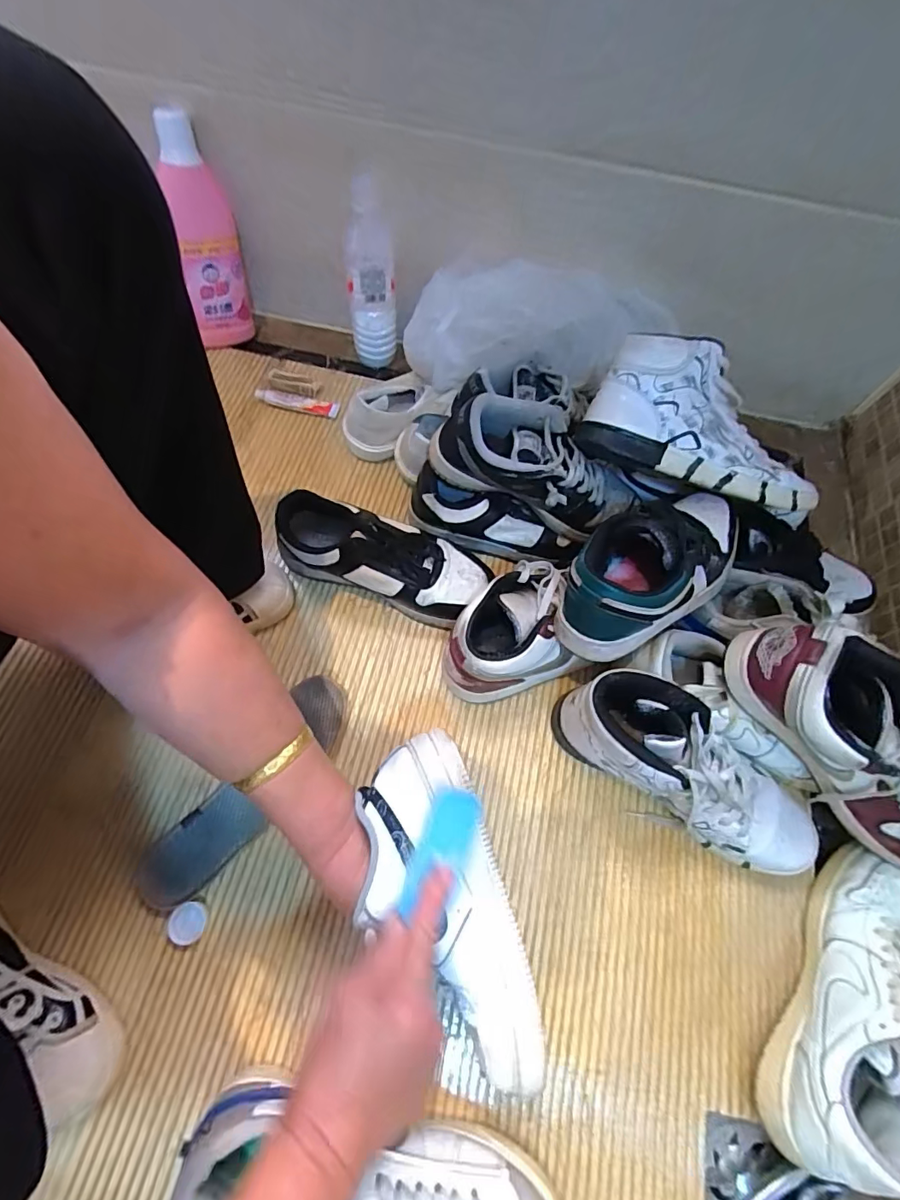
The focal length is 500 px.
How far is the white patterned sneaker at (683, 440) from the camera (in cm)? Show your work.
Edge pixels: (577, 424), (818, 503)
True size across the view ≈ 27.7 cm
Apparent size = sqrt((818 - 577)^2 + (503 - 424)^2) = 254 px
Distance from the camera = focal length * true size / apparent size = 500 * 27.7 / 254 = 54.5 cm
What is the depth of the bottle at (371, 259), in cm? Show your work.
Edge pixels: (365, 173), (374, 370)
True size across the view ≈ 27.4 cm
Apparent size = sqrt((374 - 365)^2 + (370 - 173)^2) = 197 px
Distance from the camera = focal length * true size / apparent size = 500 * 27.4 / 197 = 69.5 cm
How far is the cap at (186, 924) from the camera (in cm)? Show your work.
Edge pixels: (186, 901), (186, 948)
True size across the view ≈ 4.3 cm
Apparent size = 948 - 901 = 47 px
Distance from the camera = focal length * true size / apparent size = 500 * 4.3 / 47 = 45.7 cm
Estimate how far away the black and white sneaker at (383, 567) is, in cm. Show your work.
Edge pixels: (276, 508), (485, 589)
True size across the view ≈ 25.7 cm
Apparent size = sqrt((485 - 276)^2 + (589 - 508)^2) = 224 px
Distance from the camera = focal length * true size / apparent size = 500 * 25.7 / 224 = 57.4 cm
